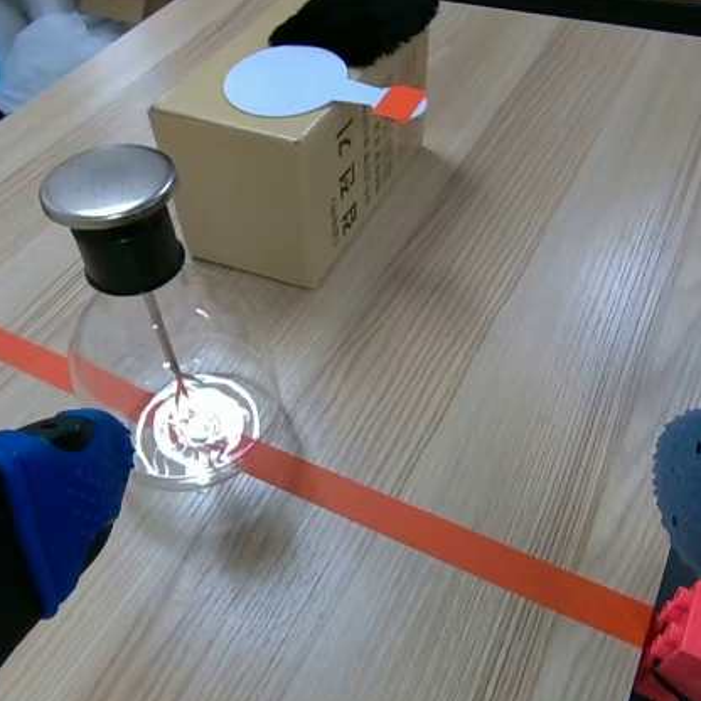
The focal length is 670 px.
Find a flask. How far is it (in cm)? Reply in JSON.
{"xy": [165, 354], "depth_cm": 28.1}
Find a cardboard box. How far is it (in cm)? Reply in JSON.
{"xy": [275, 194], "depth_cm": 36.8}
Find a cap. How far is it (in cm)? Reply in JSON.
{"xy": [110, 194], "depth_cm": 23.1}
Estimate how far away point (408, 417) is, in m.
0.353
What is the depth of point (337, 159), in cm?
37.9
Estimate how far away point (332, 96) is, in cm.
35.3
